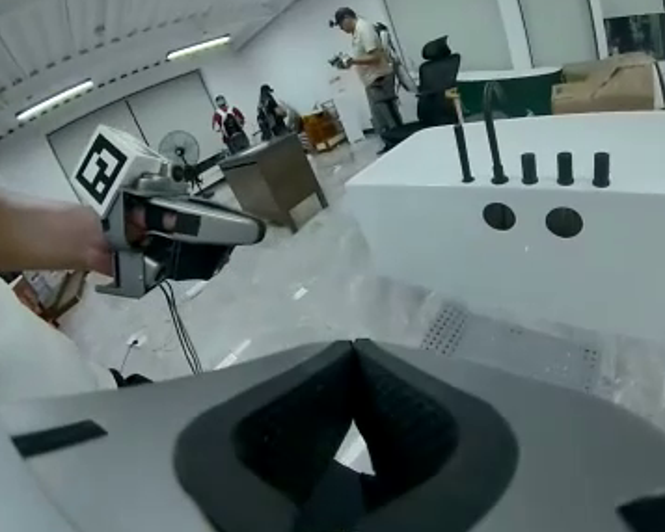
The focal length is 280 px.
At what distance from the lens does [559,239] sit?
0.686m

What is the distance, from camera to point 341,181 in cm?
295.8

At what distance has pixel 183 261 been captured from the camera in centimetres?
28.7

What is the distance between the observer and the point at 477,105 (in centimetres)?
241.7

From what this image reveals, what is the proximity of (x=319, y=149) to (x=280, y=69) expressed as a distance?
1962mm

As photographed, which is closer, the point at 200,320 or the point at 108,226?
the point at 108,226

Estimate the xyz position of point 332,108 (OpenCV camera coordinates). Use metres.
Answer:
(-0.026, -2.591, 4.193)

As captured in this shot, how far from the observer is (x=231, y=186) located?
2.568 metres

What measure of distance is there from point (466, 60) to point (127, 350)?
4.509 metres

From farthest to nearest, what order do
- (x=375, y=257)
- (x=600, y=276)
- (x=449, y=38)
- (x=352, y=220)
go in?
(x=449, y=38), (x=352, y=220), (x=375, y=257), (x=600, y=276)

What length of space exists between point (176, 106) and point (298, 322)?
5.205m

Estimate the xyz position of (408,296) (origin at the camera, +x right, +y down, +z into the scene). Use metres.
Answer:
(0.361, 0.153, 1.333)

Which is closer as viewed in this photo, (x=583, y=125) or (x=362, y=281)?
(x=583, y=125)

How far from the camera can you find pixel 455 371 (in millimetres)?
85

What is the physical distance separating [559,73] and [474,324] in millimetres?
2606

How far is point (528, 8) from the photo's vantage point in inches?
71.19

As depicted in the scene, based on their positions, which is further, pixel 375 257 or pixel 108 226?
pixel 375 257

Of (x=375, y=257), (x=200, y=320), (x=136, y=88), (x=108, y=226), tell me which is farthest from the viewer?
(x=136, y=88)

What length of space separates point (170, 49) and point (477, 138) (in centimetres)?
514.8

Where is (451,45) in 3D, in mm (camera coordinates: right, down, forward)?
(1483, -2700, 2640)

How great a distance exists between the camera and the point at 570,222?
630 mm

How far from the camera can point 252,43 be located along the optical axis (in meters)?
4.498

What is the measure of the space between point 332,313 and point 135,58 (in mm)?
5262
